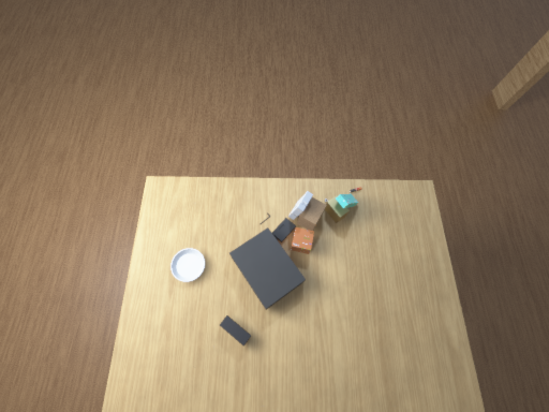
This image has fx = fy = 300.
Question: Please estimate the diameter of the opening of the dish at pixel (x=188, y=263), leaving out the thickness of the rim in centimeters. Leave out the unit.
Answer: 10.0

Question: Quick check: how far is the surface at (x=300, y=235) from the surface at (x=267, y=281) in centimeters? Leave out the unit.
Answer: 17.8

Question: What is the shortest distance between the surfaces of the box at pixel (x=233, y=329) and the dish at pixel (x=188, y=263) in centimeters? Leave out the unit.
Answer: 14.8

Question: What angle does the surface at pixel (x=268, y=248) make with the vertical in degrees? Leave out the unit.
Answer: 90

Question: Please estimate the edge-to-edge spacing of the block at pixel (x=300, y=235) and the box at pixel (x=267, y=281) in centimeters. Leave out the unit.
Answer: 2.7

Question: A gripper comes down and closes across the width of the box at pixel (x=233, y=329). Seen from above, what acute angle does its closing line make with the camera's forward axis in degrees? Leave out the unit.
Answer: 37

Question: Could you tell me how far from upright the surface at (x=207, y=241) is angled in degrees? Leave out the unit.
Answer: 90

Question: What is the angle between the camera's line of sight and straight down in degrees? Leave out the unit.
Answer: 23

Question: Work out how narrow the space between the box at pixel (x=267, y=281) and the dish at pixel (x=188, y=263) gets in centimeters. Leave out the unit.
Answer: 8.2

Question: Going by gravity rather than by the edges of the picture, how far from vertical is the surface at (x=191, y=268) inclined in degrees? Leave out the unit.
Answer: 89

